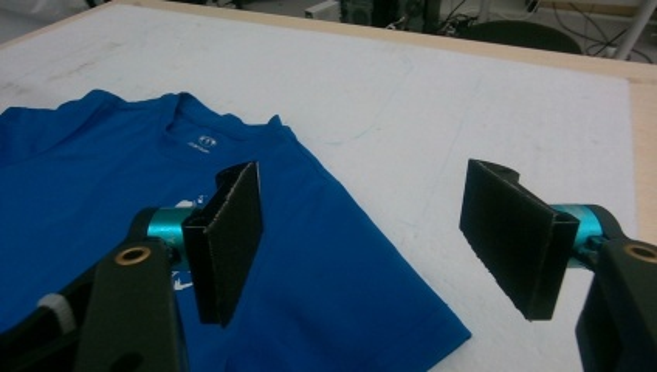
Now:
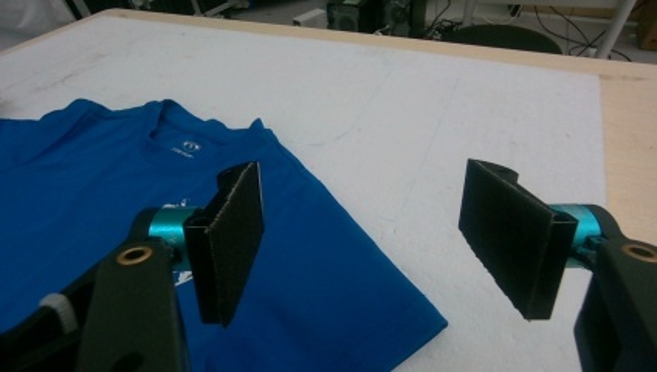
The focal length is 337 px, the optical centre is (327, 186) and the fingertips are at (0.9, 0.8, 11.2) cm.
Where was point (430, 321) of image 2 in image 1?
[453, 332]
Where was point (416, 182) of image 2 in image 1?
[437, 185]
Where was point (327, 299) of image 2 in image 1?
[347, 305]
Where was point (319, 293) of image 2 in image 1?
[338, 298]
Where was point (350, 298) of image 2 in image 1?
[371, 305]
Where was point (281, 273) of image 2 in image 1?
[298, 276]
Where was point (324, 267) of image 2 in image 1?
[344, 271]
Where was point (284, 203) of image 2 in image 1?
[302, 204]
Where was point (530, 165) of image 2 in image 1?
[556, 171]
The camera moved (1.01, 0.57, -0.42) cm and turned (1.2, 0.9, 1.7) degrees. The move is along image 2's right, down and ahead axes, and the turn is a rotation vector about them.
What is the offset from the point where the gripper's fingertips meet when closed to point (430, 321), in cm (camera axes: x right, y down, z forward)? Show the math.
Same point in image 1: (453, 332)
Lens distortion: small
Without the rotation = (453, 332) rotated by (-1.2, -0.9, -1.7) degrees = (453, 336)
Parallax in x = 453 − 430 = 23 px
Pixels from centre = 453 − 327 = 126 px
Depth = (focal length × move right − pixels from centre × move ahead) / parallax = (337 × 1.01 − 126 × (-0.42)) / 23 = (340.37 − (-52.92)) / 23 = 393.29 / 23 = 17.1 cm
Right of the camera = (x − centre x) × depth / focal length = (430 − 327) × 17.1 / 337 = 5.2 cm
Down from the camera = (y − centre y) × depth / focal length = (321 − 186) × 17.1 / 337 = 6.9 cm
Offset = (right, down, depth) − fingertips = (5.2, 6.9, 17.1) − (0.9, 0.8, 11.2) = (4.3, 6.1, 5.9) cm
Would the fingertips close on that exact spot? no
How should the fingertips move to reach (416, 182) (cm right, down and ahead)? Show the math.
Same point in image 1: (437, 185)
Lens distortion: small
Without the rotation = (437, 185) rotated by (-1.2, -0.9, -1.7) degrees = (431, 189)
Parallax in x = 431 − 416 = 15 px
Pixels from centre = 431 − 327 = 104 px
Depth = (focal length × move right − pixels from centre × move ahead) / parallax = (337 × 1.01 − 104 × (-0.42)) / 15 = (340.37 − (-43.68)) / 15 = 384.05 / 15 = 25.6 cm
Right of the camera = (x − centre x) × depth / focal length = (416 − 327) × 25.6 / 337 = 6.8 cm
Down from the camera = (y − centre y) × depth / focal length = (182 − 186) × 25.6 / 337 = -0.3 cm
Offset = (right, down, depth) − fingertips = (6.8, -0.3, 25.6) − (0.9, 0.8, 11.2) = (5.9, -1.1, 14.4) cm
Would the fingertips close on that exact spot? no
